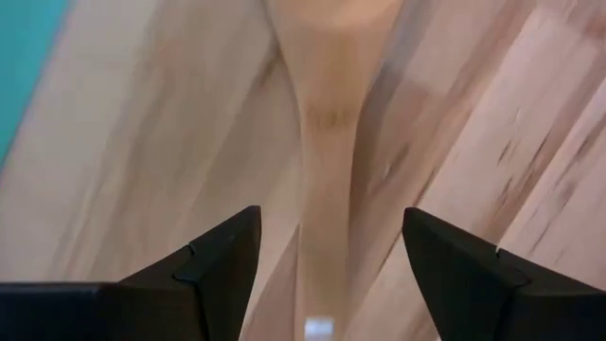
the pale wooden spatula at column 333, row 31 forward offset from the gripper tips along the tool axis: 3 centimetres
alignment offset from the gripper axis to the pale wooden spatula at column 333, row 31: 0 centimetres right, 7 centimetres up
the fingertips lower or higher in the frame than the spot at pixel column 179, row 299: higher
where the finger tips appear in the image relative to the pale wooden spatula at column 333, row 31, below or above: below
